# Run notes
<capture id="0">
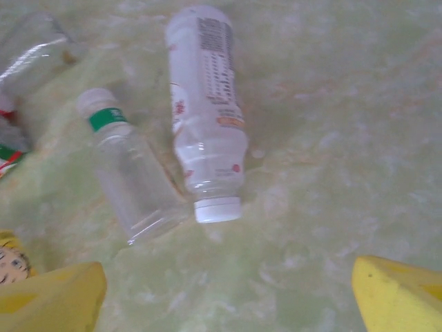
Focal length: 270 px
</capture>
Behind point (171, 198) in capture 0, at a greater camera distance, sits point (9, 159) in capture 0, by 40 mm.
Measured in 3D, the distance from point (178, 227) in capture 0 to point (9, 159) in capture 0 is 198 mm.
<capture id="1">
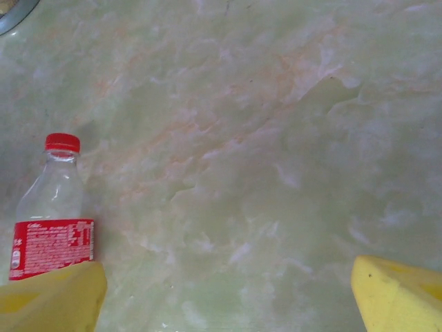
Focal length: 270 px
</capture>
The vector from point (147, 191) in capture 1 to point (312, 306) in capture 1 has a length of 171 mm.
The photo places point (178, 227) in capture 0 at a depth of 275 mm.
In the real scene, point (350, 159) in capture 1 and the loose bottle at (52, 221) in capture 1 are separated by 249 mm, point to point.
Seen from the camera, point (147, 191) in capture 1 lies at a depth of 259 mm.
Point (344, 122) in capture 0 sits 272 mm from the camera.
